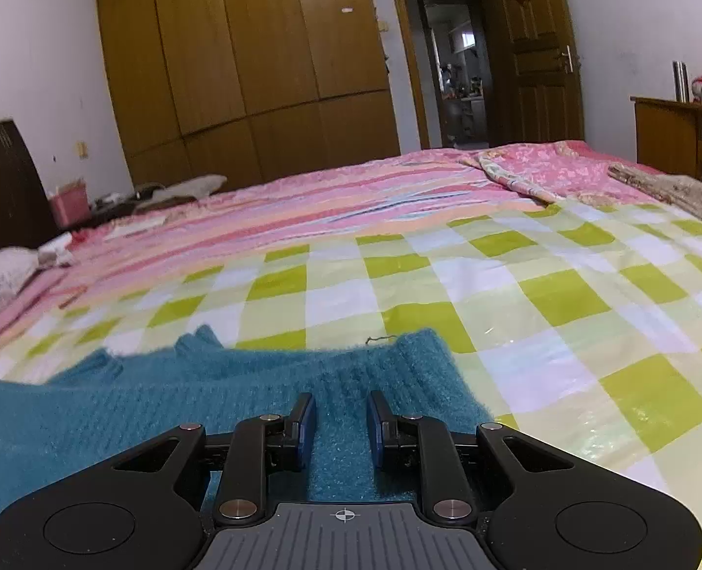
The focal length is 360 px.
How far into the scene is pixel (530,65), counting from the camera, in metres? About 2.074 metres.
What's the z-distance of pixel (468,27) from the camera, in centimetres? 331.4 centimetres or so.
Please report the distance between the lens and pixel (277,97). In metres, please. The depth is 1.865 metres.
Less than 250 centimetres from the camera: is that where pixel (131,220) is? yes
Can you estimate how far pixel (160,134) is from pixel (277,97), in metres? Around 0.737 metres, point to point.
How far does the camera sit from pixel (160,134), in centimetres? It's 185.2 centimetres away.
